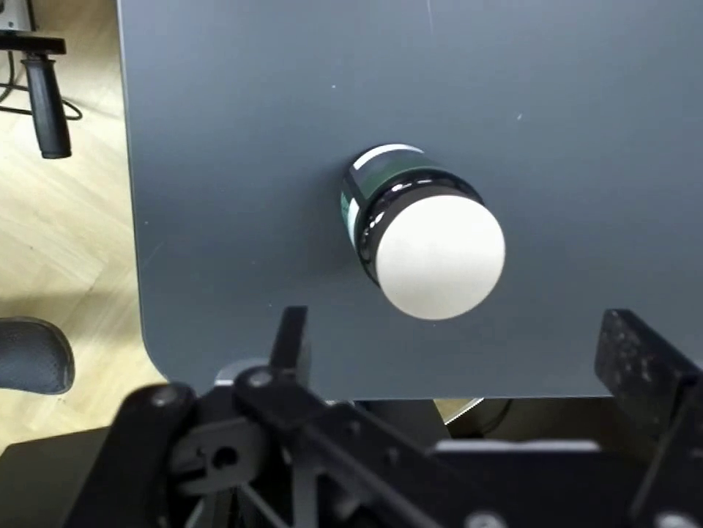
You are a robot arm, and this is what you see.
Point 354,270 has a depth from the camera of 13.9 in.
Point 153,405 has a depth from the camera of 4.1 in.
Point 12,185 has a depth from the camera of 39.8 in.
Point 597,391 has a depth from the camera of 16.6 in.
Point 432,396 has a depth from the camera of 15.7 in.
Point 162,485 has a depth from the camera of 3.4 in.
